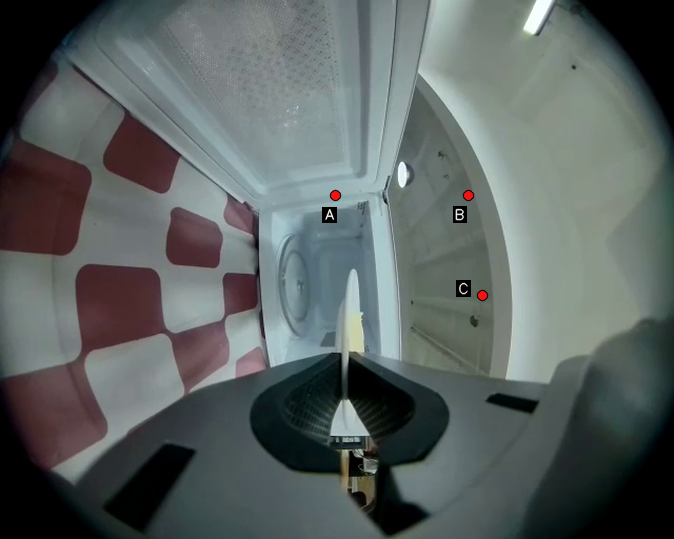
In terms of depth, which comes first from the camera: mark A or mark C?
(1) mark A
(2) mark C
1
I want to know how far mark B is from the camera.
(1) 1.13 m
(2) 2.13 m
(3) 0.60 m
2
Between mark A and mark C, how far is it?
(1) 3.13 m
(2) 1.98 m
1
